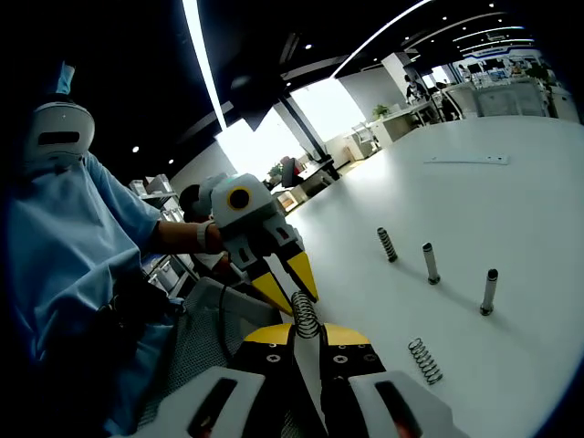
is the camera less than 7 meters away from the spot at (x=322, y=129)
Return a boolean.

True

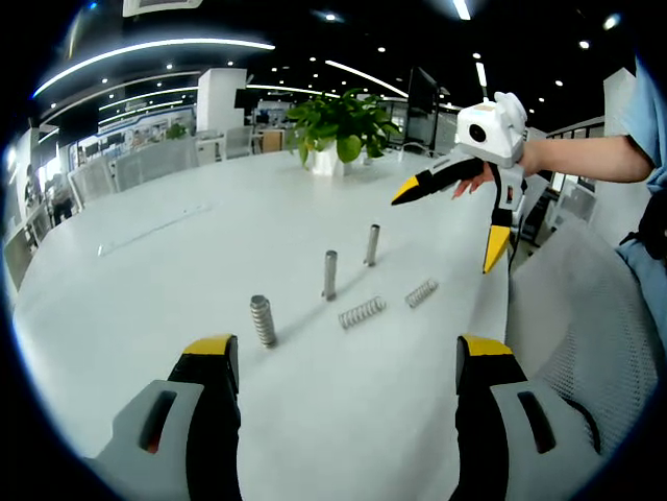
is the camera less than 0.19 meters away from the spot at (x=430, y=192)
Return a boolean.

False

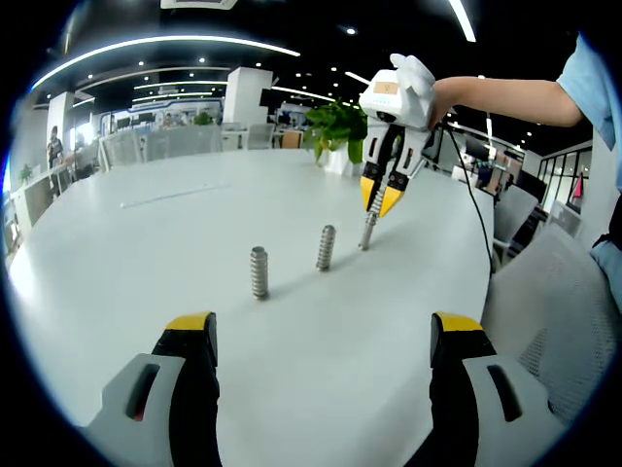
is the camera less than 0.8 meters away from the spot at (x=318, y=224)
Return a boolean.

True

